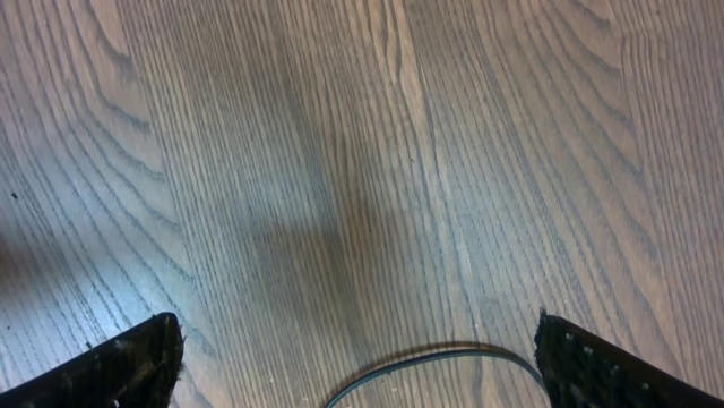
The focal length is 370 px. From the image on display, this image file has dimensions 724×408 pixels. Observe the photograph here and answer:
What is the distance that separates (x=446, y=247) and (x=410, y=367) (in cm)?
8.0

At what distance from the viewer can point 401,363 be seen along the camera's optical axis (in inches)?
9.15

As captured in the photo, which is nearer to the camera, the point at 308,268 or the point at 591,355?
the point at 591,355

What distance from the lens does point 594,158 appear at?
0.23 meters

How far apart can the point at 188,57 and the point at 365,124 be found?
0.11 metres

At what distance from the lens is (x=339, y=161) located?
0.22m

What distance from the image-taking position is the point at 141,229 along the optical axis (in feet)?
0.72

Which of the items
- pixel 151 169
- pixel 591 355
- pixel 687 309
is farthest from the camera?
pixel 687 309

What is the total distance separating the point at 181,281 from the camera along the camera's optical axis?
0.22 meters

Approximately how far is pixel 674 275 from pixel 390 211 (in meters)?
0.20

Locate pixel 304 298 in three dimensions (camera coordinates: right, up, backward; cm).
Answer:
(-3.6, -5.8, -22.6)

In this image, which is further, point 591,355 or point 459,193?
point 459,193

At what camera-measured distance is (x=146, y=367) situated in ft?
0.26

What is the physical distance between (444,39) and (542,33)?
0.06m

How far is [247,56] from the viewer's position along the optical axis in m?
0.22

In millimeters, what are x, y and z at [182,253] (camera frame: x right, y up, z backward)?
(-109, -29, -220)

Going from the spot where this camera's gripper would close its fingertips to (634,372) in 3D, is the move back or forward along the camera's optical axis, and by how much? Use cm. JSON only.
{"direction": "back", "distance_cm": 3.1}

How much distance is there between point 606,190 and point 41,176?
13.69 inches

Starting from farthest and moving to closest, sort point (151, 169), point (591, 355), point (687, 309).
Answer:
point (687, 309) → point (151, 169) → point (591, 355)

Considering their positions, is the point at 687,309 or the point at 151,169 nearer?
the point at 151,169

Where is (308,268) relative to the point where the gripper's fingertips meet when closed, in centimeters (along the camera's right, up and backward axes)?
(-3.3, -0.5, -13.0)

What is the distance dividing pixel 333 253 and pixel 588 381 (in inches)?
6.48

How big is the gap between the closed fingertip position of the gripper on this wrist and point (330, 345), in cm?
14.5

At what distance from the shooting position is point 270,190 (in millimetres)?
222

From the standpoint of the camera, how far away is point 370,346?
230 millimetres

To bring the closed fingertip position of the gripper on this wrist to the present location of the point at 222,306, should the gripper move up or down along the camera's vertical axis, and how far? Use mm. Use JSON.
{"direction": "down", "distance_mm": 28}

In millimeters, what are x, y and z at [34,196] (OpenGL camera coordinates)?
(-193, 5, -214)
